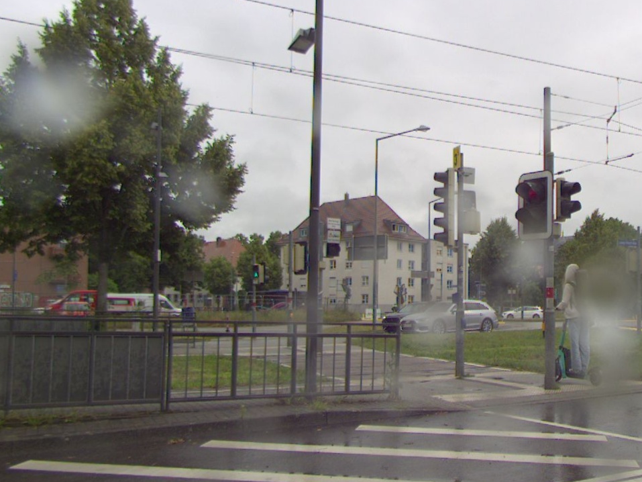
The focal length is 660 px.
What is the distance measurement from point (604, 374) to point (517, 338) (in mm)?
10702

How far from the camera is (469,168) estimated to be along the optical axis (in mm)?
12507

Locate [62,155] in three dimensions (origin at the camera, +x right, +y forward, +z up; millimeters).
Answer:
(-9226, 26604, 2943)

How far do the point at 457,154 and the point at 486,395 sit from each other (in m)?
5.20

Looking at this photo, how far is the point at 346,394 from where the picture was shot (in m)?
8.34

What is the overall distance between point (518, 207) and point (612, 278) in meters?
70.8

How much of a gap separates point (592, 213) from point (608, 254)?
5207 mm

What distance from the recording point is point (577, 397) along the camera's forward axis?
9.99 metres

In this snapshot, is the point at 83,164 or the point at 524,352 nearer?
the point at 524,352

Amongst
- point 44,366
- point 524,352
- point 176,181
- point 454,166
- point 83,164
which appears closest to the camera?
point 44,366

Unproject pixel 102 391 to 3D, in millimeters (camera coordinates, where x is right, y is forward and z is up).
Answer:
(-2198, 7254, -1499)

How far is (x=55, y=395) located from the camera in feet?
23.3

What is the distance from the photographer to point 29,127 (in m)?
27.9

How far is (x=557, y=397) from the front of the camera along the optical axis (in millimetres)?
10015

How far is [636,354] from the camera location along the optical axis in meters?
13.4

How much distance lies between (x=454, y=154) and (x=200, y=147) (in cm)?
2031

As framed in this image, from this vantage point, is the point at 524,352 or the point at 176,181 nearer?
the point at 524,352

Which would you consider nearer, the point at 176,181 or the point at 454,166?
the point at 454,166

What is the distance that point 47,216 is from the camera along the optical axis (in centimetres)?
3164

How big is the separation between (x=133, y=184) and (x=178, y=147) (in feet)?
10.0

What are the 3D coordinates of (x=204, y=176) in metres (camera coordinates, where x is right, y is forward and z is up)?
(-4.85, 30.44, 2.63)

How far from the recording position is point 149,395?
289 inches

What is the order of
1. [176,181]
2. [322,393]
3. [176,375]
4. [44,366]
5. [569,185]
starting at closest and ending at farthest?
[44,366] → [322,393] → [569,185] → [176,375] → [176,181]
